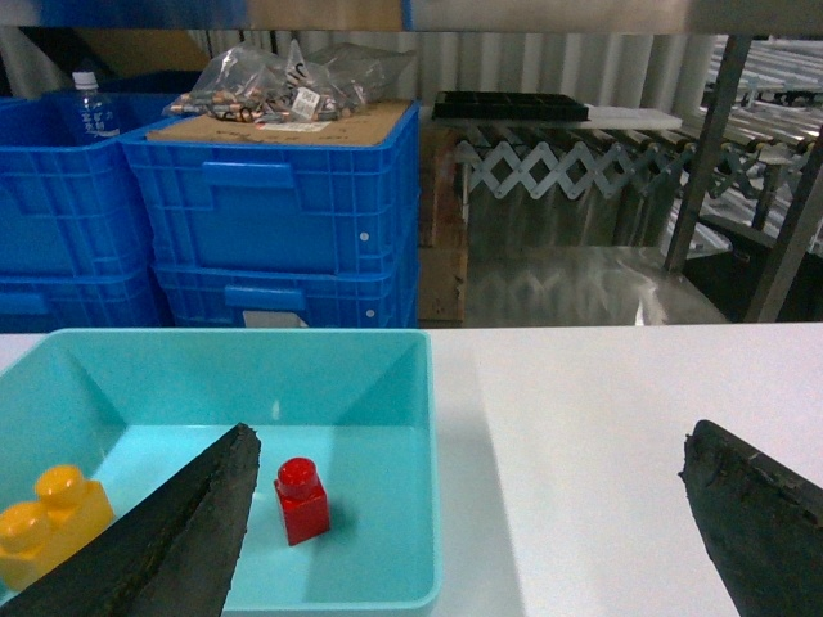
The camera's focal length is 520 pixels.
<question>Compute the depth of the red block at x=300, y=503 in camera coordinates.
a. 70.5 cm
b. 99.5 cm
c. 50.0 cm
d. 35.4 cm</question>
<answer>d. 35.4 cm</answer>
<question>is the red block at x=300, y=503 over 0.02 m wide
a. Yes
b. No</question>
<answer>a. Yes</answer>
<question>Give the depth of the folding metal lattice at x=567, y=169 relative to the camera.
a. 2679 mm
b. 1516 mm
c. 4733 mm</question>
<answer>b. 1516 mm</answer>
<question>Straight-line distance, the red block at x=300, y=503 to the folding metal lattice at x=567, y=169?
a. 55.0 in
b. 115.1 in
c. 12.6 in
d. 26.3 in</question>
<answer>a. 55.0 in</answer>
